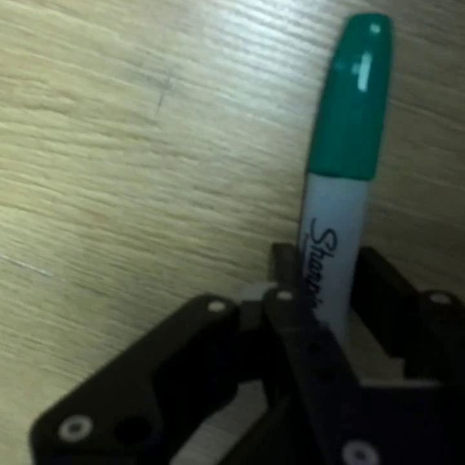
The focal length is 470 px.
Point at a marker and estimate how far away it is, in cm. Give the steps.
Pixel: (343, 155)
Endpoints: (307, 171), (369, 181)
Size in the image = sqrt((369 - 307)^2 + (181 - 171)^2) = 63 px
Real size ≈ 2.0 cm
Depth = focal length * real size / size in the image = 470 * 2.0 / 63 = 14.9 cm
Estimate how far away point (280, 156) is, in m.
0.169
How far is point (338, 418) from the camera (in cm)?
7.6
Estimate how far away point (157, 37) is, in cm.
16.5
